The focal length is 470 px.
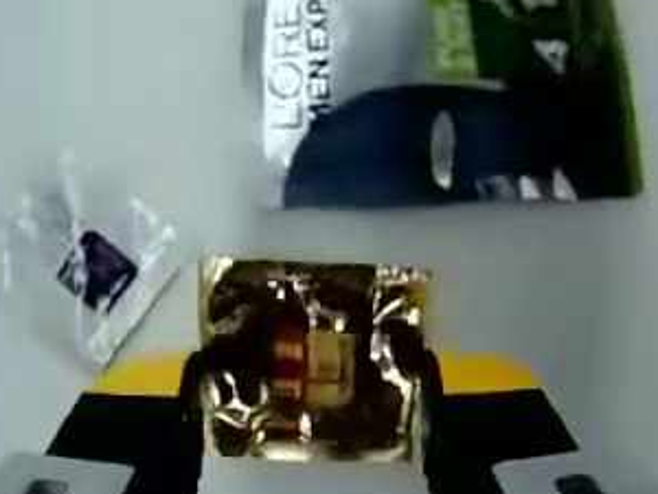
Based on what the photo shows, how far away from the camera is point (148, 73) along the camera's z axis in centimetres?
14.0

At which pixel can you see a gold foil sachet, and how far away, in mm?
[312, 356], 131 mm

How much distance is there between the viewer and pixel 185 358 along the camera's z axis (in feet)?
0.34

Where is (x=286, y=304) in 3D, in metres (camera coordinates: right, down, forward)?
(-0.012, 0.016, 0.129)

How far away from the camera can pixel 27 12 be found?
0.437ft

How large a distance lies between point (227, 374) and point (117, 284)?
0.156 ft

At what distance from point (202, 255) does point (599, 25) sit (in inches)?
7.07

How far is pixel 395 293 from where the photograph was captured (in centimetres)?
12.5

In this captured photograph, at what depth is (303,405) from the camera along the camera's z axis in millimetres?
131

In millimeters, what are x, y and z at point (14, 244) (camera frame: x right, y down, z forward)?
(-110, 4, 137)

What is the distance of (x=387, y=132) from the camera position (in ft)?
0.48

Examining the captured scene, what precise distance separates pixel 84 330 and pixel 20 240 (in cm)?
3.9

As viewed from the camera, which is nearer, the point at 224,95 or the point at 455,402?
the point at 455,402

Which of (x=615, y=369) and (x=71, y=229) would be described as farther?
(x=615, y=369)

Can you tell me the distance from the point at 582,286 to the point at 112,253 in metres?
0.17

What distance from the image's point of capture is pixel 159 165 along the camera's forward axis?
0.14 m

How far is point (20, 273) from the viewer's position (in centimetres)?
13.8

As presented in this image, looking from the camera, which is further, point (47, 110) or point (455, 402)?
point (47, 110)
